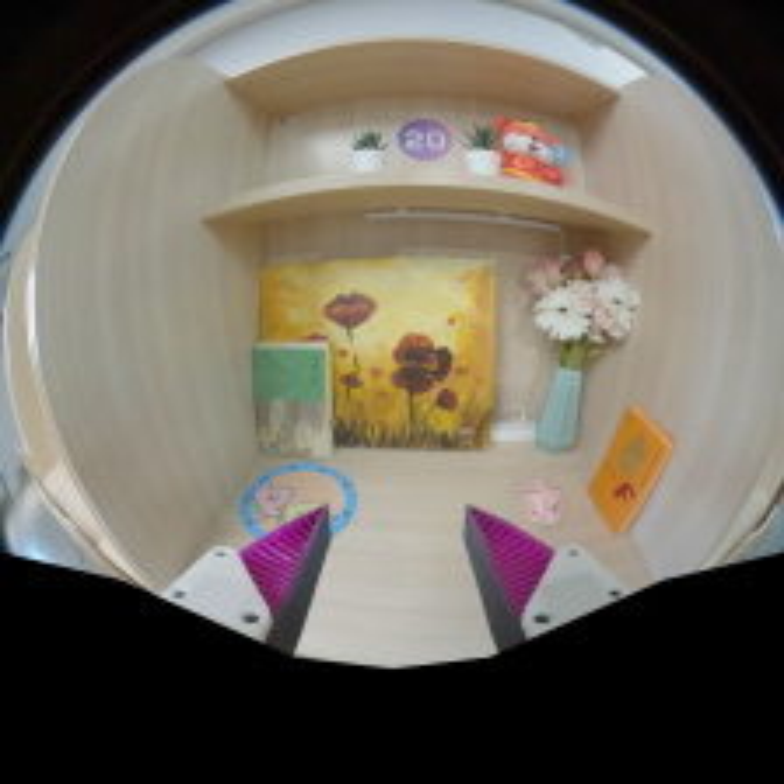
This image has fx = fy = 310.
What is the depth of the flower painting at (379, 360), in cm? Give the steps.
Actual span ≈ 38.5 cm
Opposite edges: (379, 260), (379, 446)
Span in the image = 446 − 260 = 186 px
Depth = focal length × actual span ÷ span in the image = 310 × 38.5 ÷ 186 = 64.2 cm
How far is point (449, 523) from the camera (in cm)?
46.4
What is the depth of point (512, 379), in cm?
68.4
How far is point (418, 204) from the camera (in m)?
0.479
